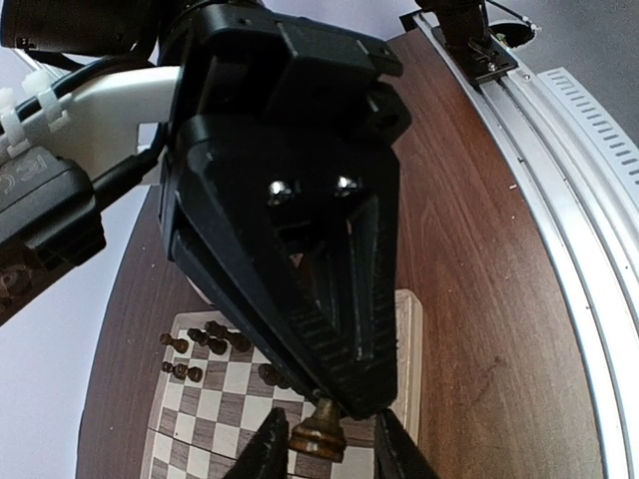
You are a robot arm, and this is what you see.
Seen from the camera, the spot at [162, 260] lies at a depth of 52 cm.
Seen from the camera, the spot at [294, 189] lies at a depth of 8 cm.
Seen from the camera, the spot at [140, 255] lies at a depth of 58 cm.
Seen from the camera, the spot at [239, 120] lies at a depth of 8 cm.
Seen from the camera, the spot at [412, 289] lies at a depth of 27 cm.
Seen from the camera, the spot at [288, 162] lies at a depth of 8 cm.
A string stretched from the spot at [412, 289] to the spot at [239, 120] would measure 22 cm.
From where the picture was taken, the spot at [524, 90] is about 30 cm away.
